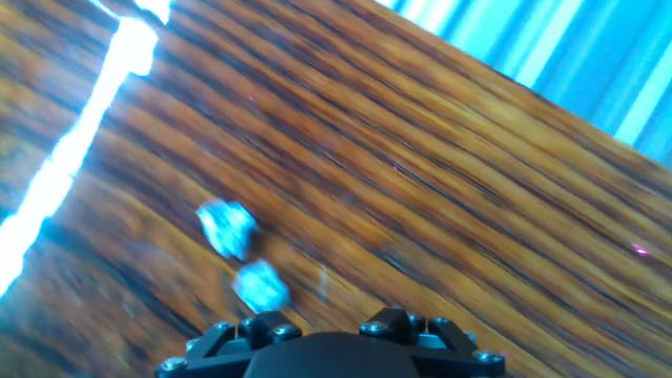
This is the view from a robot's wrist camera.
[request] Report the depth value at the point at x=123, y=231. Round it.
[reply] Close to 36 cm.
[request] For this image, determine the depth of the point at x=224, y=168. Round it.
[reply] That's 36 cm.
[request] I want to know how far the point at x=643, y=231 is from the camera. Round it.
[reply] 34 cm, roughly.
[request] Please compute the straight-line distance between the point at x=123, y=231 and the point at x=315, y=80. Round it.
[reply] Best guess: 18 cm.
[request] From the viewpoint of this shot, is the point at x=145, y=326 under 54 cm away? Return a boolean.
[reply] True
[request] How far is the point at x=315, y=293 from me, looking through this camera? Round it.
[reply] It's 35 cm away.
